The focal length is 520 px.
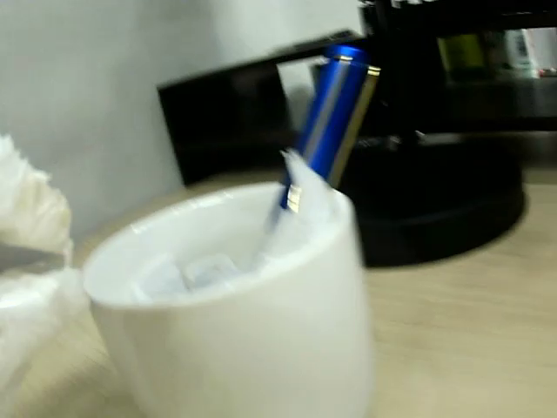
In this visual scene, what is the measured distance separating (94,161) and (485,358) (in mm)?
354

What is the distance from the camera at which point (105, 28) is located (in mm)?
391

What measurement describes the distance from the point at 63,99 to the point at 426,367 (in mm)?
354

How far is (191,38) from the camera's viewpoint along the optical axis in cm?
45.7

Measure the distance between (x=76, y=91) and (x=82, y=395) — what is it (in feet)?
0.934

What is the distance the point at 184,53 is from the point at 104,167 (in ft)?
0.443

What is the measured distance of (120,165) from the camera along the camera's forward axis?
16.27 inches

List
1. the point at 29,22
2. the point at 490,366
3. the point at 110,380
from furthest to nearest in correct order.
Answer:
the point at 29,22 → the point at 110,380 → the point at 490,366

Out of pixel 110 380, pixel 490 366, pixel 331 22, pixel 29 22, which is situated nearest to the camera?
pixel 490 366

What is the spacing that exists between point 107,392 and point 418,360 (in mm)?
116

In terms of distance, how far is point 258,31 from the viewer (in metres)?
0.518

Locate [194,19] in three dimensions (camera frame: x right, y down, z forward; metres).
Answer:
(-0.105, -0.195, 0.458)

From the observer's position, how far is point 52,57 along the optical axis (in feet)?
1.172

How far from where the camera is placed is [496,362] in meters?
0.132

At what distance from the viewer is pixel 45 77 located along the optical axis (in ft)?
1.164

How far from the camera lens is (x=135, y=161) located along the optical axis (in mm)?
424

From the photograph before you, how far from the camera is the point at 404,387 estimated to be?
13.9 centimetres

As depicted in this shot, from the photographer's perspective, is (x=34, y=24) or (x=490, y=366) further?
(x=34, y=24)

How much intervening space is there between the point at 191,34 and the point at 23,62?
0.176 meters

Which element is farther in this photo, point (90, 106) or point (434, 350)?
point (90, 106)

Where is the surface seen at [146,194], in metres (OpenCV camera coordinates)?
(-0.135, -0.023, 0.434)

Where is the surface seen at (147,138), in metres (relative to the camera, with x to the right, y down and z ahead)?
(-0.135, -0.072, 0.432)

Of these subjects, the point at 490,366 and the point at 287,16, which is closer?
the point at 490,366
